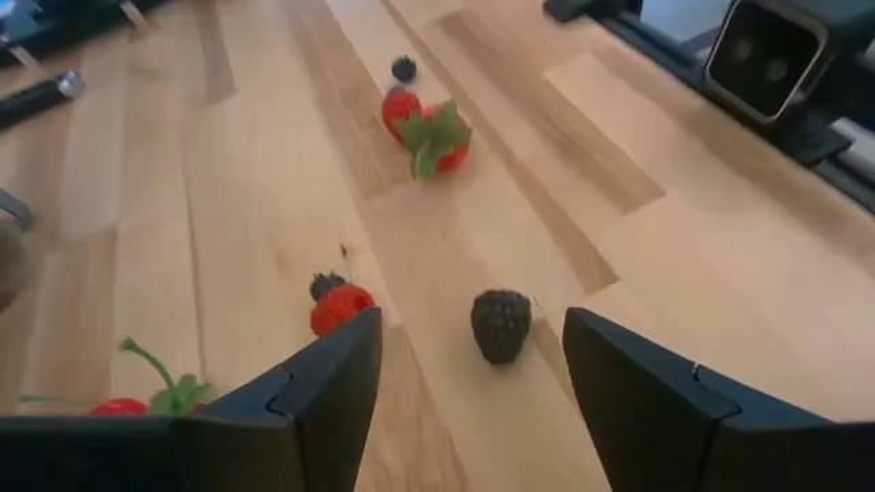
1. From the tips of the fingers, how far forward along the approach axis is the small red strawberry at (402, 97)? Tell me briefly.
About 0.160 metres.
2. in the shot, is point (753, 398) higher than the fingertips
No.
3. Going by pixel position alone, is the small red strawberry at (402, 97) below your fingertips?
No.
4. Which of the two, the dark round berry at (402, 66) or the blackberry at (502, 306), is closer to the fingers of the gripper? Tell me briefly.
Pretty sure it's the blackberry.
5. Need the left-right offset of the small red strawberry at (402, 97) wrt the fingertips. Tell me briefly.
0.032 metres left, approximately.
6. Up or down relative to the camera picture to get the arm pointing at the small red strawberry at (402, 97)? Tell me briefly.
Head up to aim at the small red strawberry at (402, 97).
